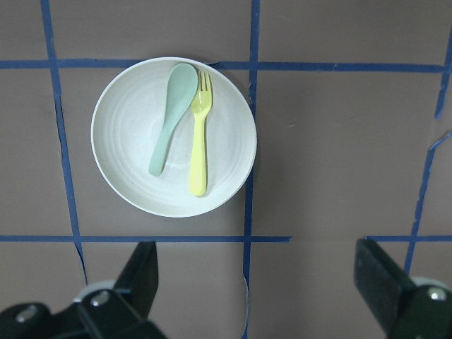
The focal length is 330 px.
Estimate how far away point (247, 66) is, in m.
0.402
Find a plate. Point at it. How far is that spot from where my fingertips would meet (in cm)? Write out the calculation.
Where the fingertips would meet: pixel (255, 248), depth: about 15.9 cm
Plate: pixel (129, 111), depth: about 40.9 cm
Ahead = object depth - fingertip depth = 40.9 - 15.9 = 25.0 cm
Right of the fingertips: about -13.8 cm
Down from the fingertips: about -10.9 cm
Straight-line distance = sqrt(ahead^2 + right^2 + down^2) = sqrt(25.0^2 + (-13.8)^2 + (-10.9)^2) = 30.6 cm
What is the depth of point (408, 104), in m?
0.419
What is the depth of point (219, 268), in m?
0.487
